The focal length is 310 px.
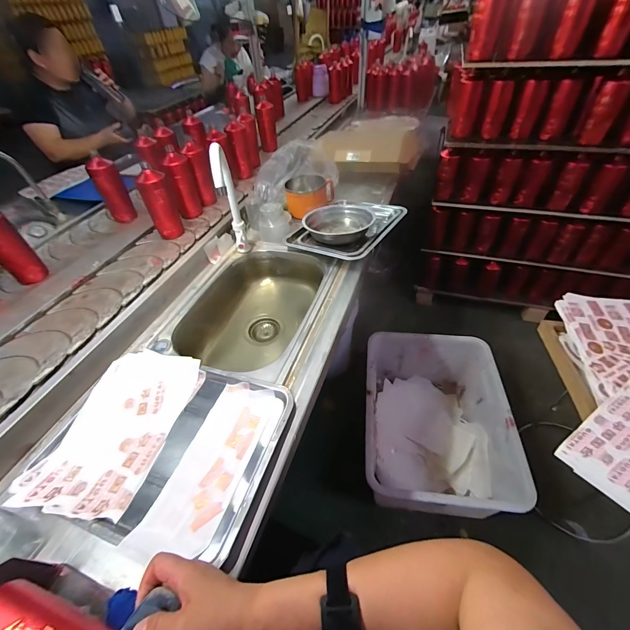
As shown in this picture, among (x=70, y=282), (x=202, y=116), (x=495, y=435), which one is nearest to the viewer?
(x=70, y=282)

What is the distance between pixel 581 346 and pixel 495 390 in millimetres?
270

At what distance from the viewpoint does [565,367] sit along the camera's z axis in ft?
2.801

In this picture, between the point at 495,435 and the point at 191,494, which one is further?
the point at 495,435

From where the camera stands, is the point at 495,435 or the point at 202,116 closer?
the point at 495,435

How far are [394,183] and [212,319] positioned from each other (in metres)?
0.800

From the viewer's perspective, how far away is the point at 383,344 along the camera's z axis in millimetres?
1218

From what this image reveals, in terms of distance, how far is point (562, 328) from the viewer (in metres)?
0.910

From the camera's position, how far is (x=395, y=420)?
1.143m

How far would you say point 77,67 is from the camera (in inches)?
63.65

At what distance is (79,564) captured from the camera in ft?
1.375

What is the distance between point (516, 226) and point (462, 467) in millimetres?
977

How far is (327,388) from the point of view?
1.329 m

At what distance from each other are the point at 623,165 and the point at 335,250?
3.500 feet

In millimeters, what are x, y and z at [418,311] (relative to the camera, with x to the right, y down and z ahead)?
(558, -17, 1688)

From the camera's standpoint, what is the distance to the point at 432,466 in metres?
1.091

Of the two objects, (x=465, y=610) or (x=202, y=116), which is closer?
(x=465, y=610)

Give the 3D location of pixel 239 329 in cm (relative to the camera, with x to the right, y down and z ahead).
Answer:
(-19.8, 3.9, 82.5)

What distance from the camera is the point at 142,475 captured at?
49.1 cm

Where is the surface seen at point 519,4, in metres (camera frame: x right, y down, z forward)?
(0.601, -0.914, 0.920)

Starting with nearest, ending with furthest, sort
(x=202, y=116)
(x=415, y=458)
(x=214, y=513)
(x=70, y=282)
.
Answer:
(x=214, y=513)
(x=70, y=282)
(x=415, y=458)
(x=202, y=116)

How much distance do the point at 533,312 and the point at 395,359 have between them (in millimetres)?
770

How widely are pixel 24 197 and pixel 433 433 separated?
1.861 m
